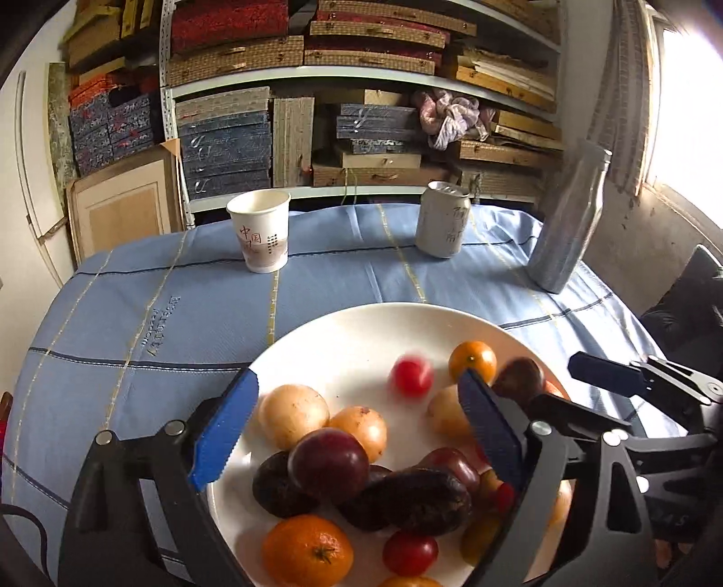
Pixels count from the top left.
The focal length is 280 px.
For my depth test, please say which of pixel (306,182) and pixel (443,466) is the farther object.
Pixel (306,182).
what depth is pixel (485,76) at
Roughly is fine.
32 inches.
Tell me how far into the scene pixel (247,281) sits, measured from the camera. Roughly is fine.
12 inches.
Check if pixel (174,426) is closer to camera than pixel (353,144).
Yes.
